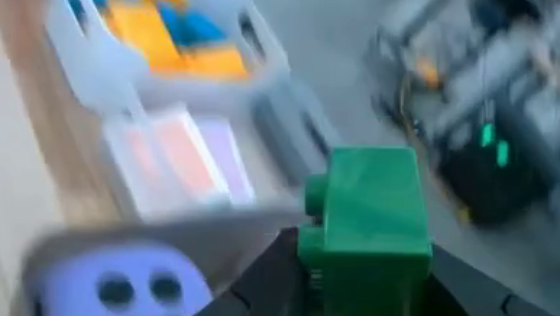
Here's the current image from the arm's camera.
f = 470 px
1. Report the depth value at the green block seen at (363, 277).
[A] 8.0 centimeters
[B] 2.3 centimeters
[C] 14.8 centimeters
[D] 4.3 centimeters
[A]
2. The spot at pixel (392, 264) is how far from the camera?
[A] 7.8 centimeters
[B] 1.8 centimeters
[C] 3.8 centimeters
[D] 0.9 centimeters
[A]
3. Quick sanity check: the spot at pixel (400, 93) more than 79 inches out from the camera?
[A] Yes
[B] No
[A]
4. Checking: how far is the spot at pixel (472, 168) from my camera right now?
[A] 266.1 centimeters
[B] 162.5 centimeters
[A]
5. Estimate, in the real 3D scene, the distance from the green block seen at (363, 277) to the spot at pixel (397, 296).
0.7 centimeters
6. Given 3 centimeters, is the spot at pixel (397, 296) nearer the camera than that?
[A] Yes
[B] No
[B]
